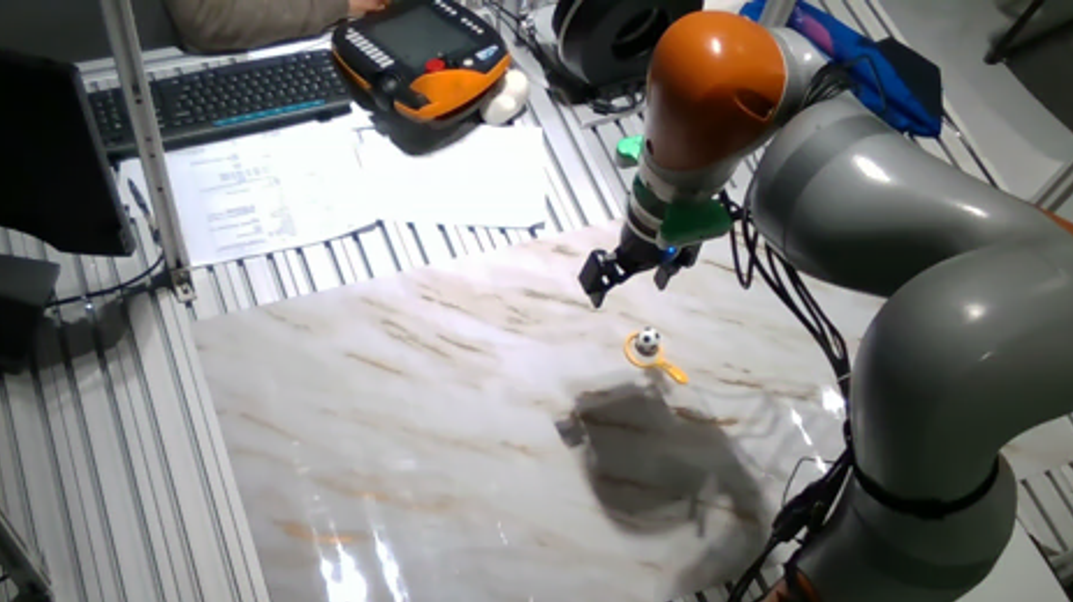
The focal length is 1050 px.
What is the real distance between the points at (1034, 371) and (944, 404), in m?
0.060
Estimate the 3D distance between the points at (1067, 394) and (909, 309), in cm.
12.0
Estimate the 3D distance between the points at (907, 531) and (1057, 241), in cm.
24.3
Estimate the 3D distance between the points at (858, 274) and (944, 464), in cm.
18.2
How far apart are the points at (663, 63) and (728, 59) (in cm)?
6.6
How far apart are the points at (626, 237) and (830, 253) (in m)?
0.394
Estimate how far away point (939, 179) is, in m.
0.815
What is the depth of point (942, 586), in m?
0.861
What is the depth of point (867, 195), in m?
0.822
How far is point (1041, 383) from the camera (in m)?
0.706
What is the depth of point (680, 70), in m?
0.966
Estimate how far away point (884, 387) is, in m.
0.738
